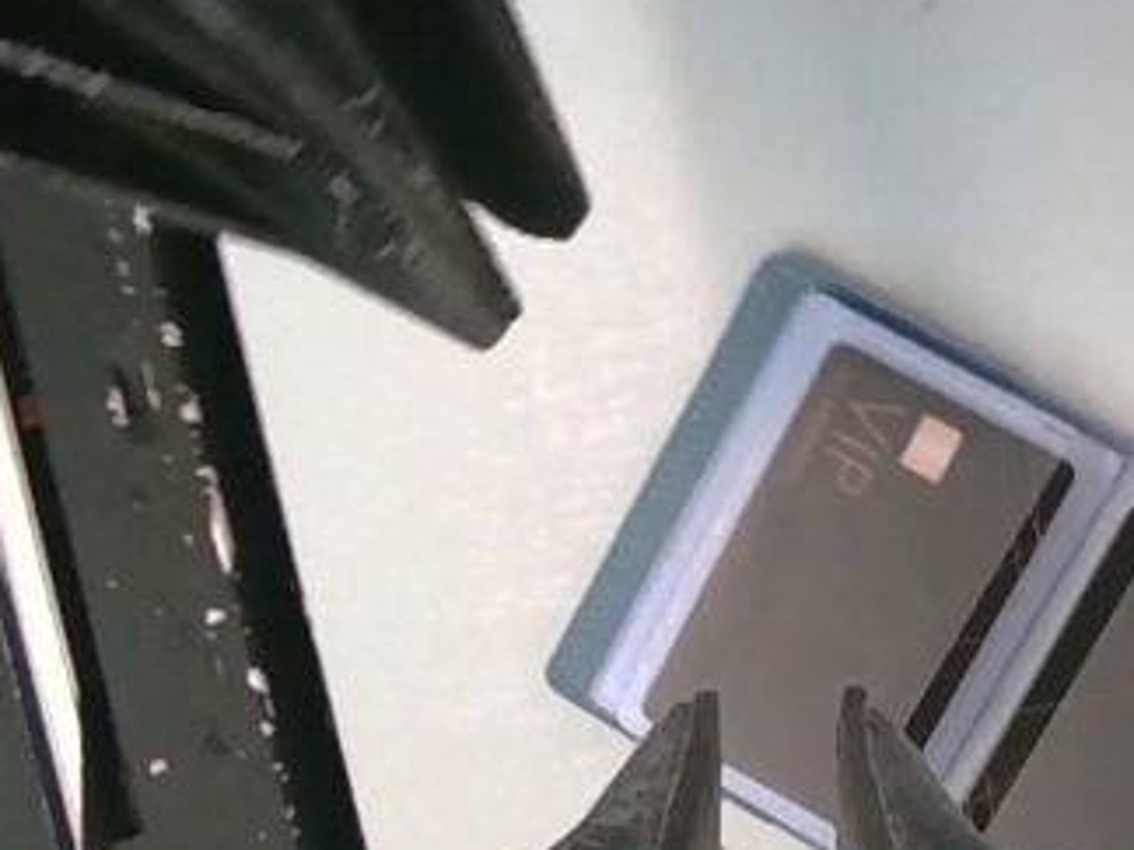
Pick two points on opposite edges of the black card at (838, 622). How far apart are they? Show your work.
Real span: about 8.3 cm
Endpoints: (756, 773), (957, 405)
Apparent span = sqrt((957 - 756)^2 + (773 - 405)^2) = 419 px
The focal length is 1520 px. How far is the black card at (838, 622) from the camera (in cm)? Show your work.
Depth = focal length * real span / apparent span = 1520 * 8.3 / 419 = 30.1 cm
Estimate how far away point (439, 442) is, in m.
0.329
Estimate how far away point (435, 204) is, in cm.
19.2
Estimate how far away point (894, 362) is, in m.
0.293
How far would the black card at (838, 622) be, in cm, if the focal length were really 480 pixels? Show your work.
Depth = focal length * real span / apparent span = 480 * 8.3 / 419 = 9.5 cm
